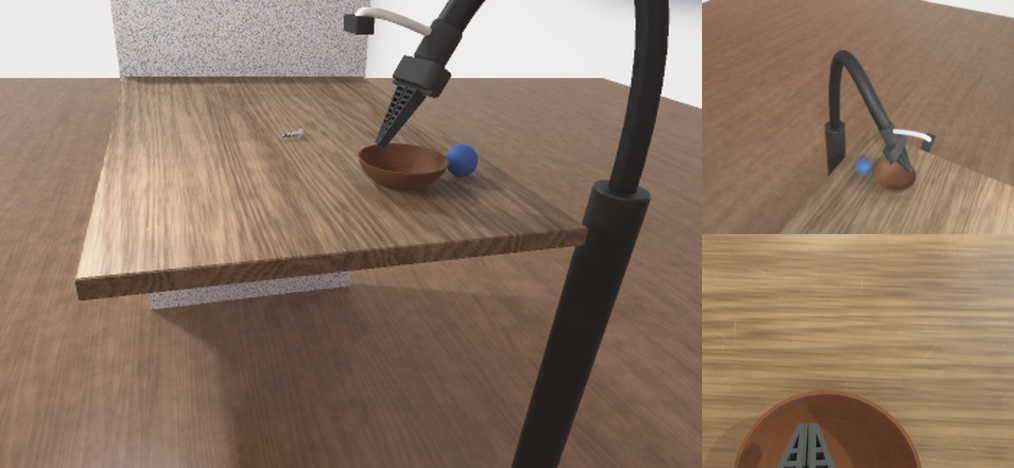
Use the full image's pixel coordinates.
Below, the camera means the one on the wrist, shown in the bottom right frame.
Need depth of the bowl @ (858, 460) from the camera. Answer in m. around 0.221 meters
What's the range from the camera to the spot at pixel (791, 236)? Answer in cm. around 23.9 centimeters
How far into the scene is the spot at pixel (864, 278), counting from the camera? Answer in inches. around 9.5 inches
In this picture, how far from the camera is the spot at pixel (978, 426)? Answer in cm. around 23.6 centimeters
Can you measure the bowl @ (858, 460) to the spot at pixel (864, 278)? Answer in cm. around 17.3 centimeters
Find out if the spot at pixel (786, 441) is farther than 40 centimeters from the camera no
